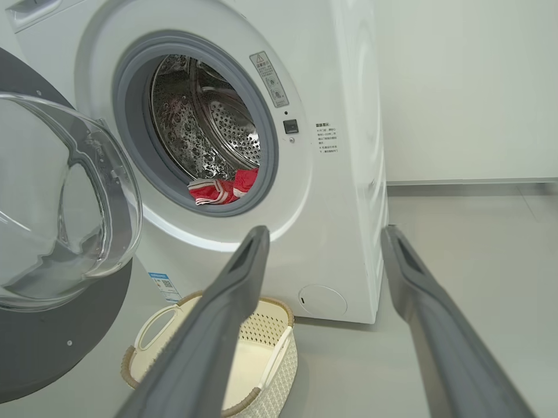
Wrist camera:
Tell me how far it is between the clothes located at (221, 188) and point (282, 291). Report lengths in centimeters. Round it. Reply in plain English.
In the real scene, the clothes located at (221, 188) and point (282, 291) are separated by 25 centimeters, point to point.
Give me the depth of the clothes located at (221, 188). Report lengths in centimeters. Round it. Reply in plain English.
The depth at the clothes located at (221, 188) is 59 centimeters.
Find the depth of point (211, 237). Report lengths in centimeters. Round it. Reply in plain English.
The estimated depth of point (211, 237) from the camera is 62 centimeters.
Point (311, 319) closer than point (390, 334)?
No
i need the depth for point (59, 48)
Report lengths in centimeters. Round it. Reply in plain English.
The range from the camera to point (59, 48) is 48 centimeters.
